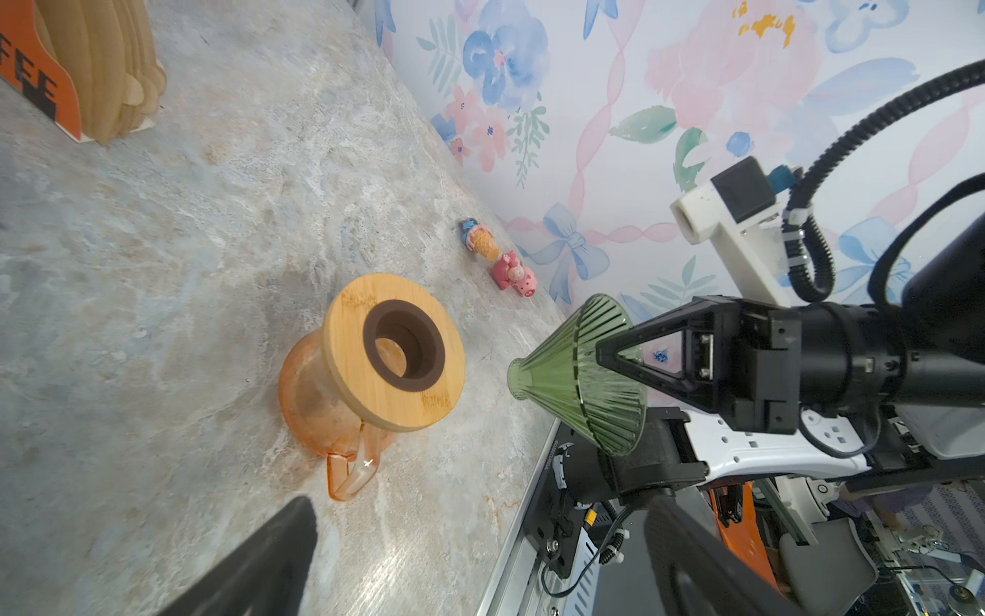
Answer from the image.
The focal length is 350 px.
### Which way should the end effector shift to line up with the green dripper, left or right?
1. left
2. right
2

